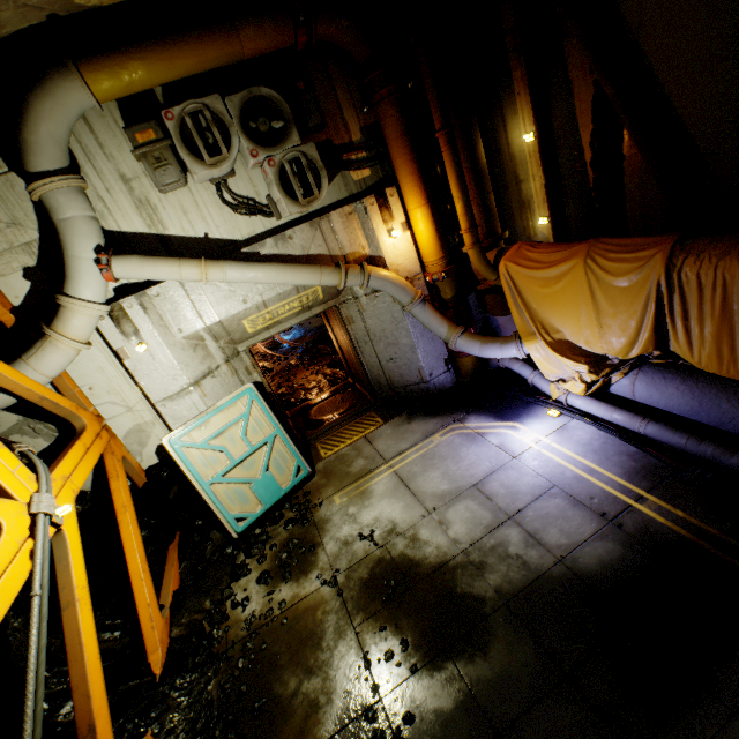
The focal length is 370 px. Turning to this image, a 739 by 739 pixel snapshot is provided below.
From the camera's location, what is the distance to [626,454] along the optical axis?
189 inches

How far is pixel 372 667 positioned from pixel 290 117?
693 centimetres

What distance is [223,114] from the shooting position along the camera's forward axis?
16.5 feet

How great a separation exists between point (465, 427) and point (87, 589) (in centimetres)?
548

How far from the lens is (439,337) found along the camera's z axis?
684cm

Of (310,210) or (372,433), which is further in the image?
(372,433)

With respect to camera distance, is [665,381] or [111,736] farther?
[665,381]

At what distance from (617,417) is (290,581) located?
5.00m

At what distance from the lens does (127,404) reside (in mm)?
6078

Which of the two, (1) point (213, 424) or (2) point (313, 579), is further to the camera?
(1) point (213, 424)

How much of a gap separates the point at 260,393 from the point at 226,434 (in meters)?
1.20

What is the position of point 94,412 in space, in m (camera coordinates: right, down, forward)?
(-4.32, 0.68, 5.80)

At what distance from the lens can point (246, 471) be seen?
243 inches

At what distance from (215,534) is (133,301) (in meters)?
4.07

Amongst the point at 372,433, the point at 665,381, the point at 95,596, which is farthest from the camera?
the point at 372,433

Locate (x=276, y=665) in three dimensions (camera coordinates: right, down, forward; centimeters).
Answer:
(-103, 328, 409)

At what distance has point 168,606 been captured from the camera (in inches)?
199

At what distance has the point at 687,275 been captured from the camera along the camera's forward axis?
153 inches

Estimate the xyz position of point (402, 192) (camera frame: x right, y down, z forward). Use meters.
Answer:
(0.57, -3.09, 6.45)

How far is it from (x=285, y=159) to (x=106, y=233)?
9.27ft

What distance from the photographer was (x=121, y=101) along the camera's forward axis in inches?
200

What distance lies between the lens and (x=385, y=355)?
24.8 feet

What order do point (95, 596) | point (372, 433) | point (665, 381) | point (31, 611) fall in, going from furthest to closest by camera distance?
1. point (372, 433)
2. point (95, 596)
3. point (665, 381)
4. point (31, 611)
